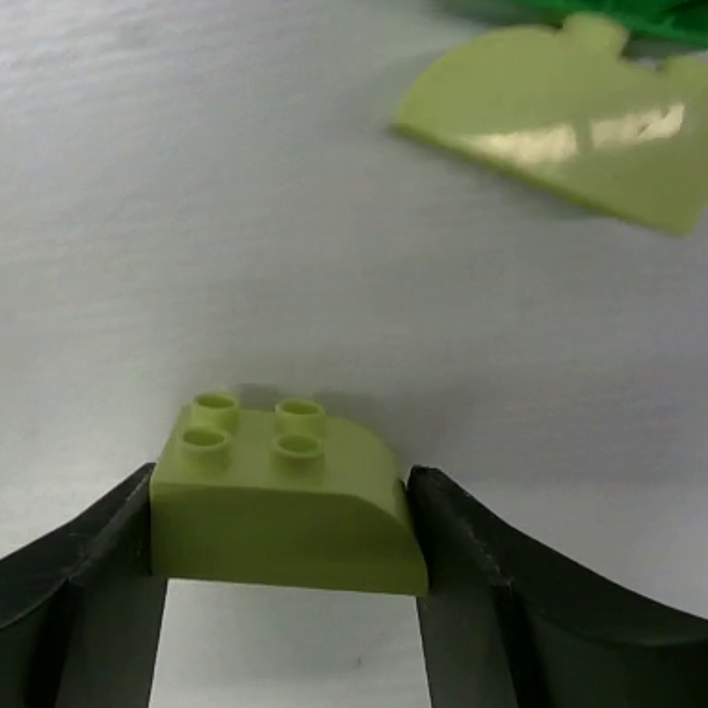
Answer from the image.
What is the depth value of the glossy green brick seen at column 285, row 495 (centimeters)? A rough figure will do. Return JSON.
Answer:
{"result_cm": 12}
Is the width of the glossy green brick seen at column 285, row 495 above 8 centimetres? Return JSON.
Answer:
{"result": false}
